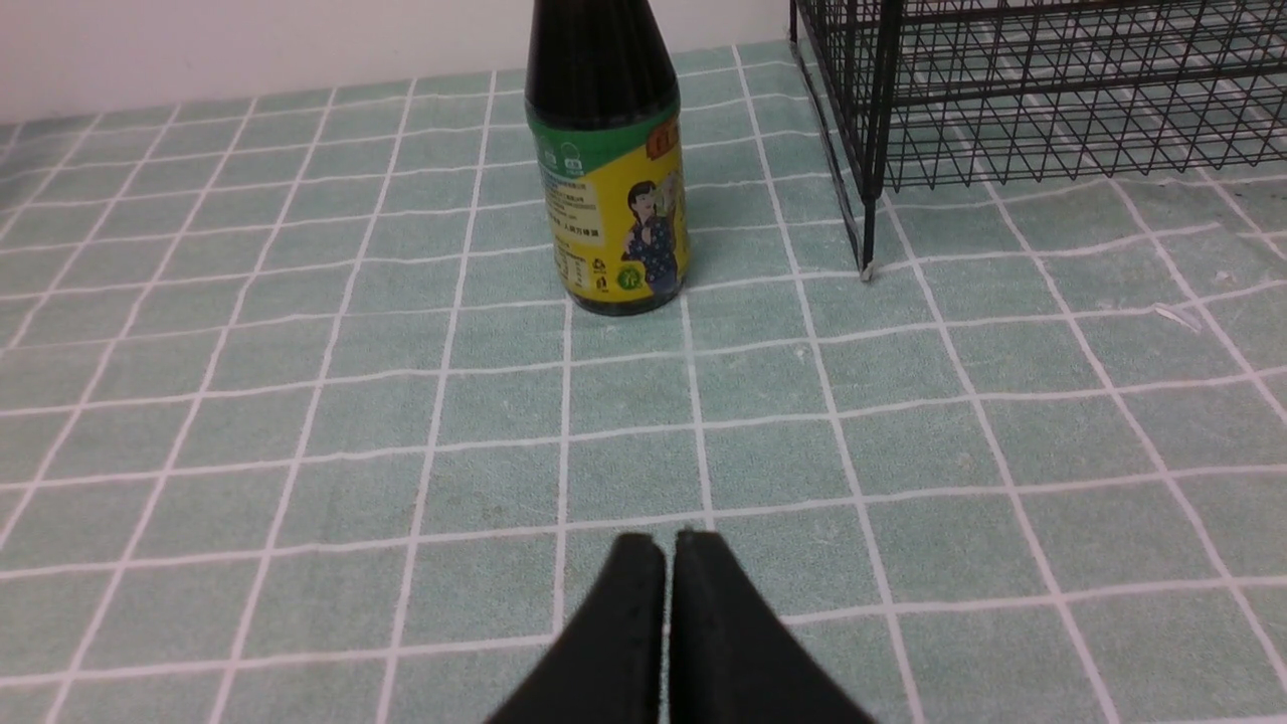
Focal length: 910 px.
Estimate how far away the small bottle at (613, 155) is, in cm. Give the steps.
Physical span ≈ 5.2 cm
Edge pixels: (538, 160), (680, 151)
Span in the image = √((680 − 538)² + (160 − 151)²) = 142 px
Distance from the camera = focal length × physical span ÷ span in the image = 910 × 5.2 ÷ 142 = 33.3 cm
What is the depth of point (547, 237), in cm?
41.9
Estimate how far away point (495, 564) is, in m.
0.287
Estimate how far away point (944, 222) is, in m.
0.404
